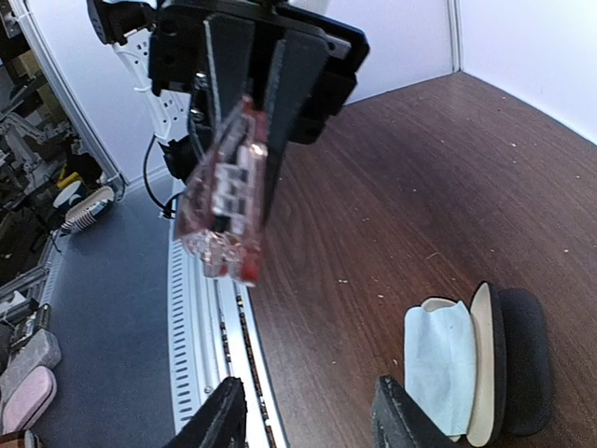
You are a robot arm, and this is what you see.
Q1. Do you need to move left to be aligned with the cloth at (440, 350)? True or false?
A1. false

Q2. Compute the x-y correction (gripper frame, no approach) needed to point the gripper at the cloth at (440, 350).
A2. 13.6 cm right; 14.4 cm down.

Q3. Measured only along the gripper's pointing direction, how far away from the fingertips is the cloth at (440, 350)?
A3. Roughly 14.3 cm.

